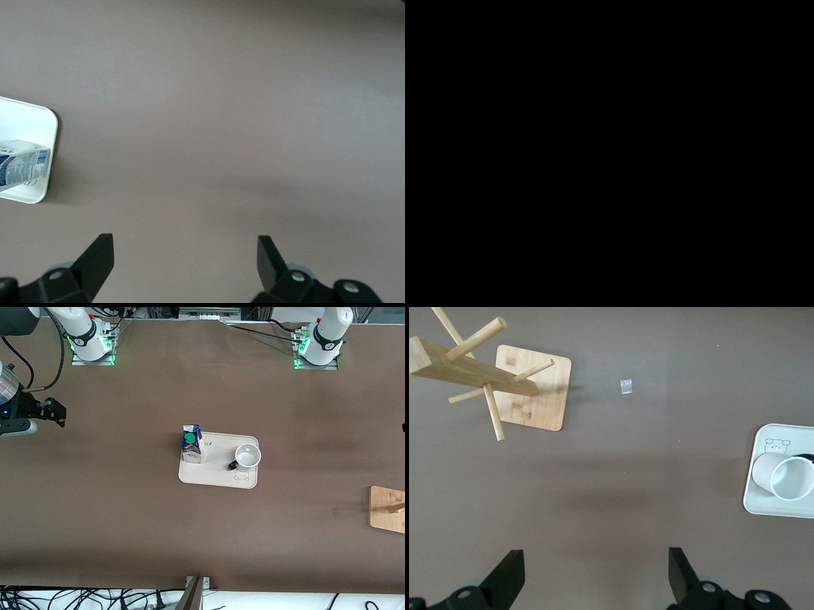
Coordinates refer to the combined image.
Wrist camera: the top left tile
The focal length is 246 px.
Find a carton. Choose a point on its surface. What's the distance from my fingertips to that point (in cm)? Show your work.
Where the fingertips would meet: pixel (187, 241), depth ≈ 16.4 cm
Carton: pixel (23, 165), depth ≈ 48.0 cm
Forward = object depth - fingertip depth = 48.0 - 16.4 = 31.6 cm
Right of the fingertips ≈ -34.8 cm
Down from the fingertips ≈ -3.3 cm
Total distance = √(forward² + right² + down²) = √(31.6² + (-34.8)² + (-3.3)²) = 47.1 cm
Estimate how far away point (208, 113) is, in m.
0.534
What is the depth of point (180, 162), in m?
0.548
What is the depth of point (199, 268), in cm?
58.3
